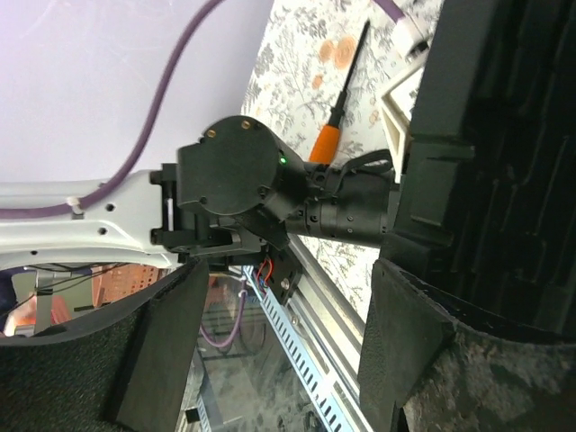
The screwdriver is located 29.2 centimeters from the end effector's fingertips.
